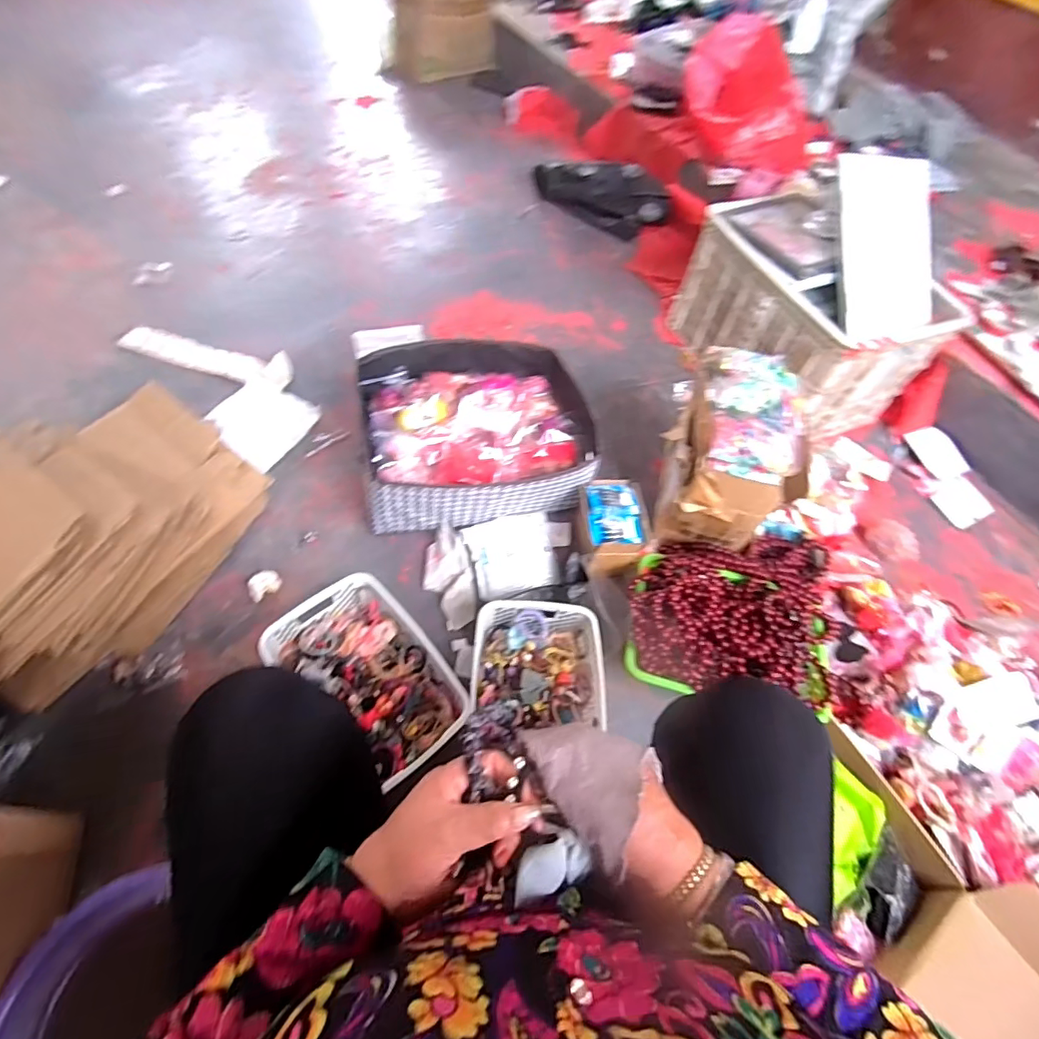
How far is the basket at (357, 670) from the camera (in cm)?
82.6
